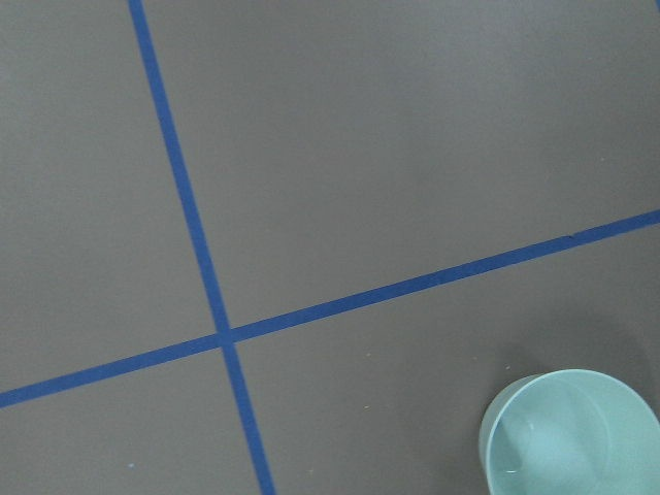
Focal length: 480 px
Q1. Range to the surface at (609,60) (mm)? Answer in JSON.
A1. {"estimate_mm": 375}

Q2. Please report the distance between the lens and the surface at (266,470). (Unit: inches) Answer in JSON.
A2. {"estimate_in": 13.4}

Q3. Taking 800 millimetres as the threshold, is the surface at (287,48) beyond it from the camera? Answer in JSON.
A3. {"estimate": false}

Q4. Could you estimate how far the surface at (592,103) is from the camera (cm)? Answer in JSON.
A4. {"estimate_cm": 37.2}

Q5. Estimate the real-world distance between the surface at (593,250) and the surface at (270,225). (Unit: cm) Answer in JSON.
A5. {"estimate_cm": 24.5}

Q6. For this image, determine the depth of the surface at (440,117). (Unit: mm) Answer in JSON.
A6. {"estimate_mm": 365}

